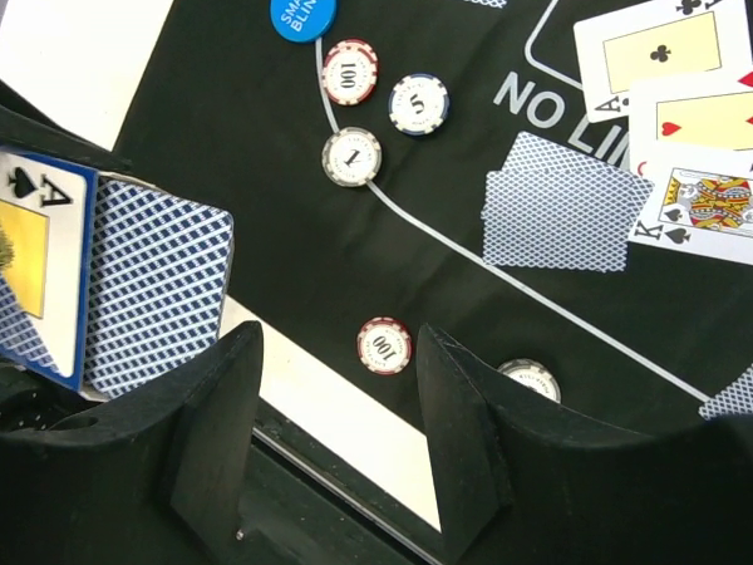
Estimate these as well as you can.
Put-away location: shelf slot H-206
Give the lateral move that would center the gripper on the point located at (13,260). Left: 9.6 cm.
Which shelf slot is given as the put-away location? Shelf slot H-206
Does the end effector need a leftward or rightward shift to align with the blue small-blind disc located at (303,4)? Left.
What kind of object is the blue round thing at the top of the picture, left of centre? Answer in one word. Button
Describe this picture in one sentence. A gripper with two black fingers is held over a black poker mat with playing cards, poker chips and a blue disc on it.
